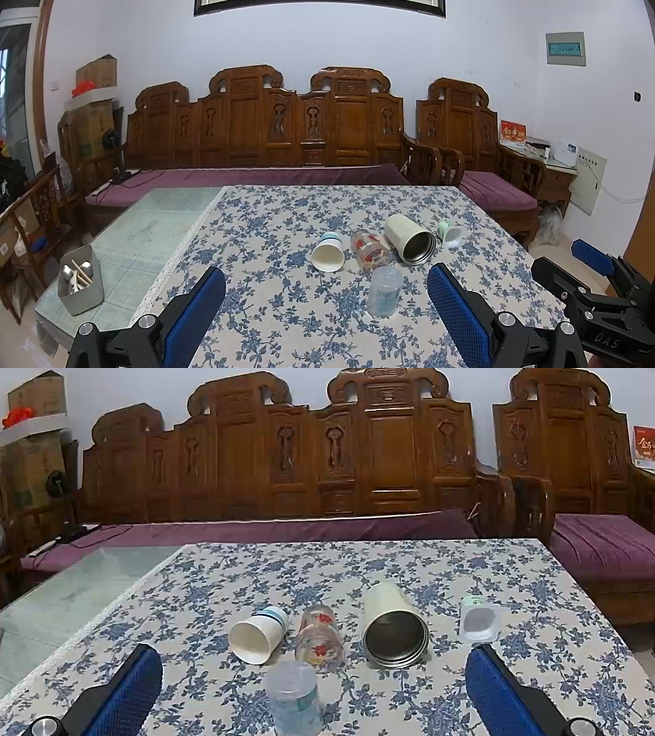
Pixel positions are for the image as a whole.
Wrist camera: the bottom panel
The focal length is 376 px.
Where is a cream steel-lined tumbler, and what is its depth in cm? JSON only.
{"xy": [393, 628], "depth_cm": 51.8}
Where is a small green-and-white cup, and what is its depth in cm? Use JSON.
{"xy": [479, 619], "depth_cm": 51.6}
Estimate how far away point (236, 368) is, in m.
1.642
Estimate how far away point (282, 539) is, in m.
1.395
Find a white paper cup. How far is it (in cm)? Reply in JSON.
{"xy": [258, 634], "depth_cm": 52.1}
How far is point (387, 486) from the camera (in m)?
1.556
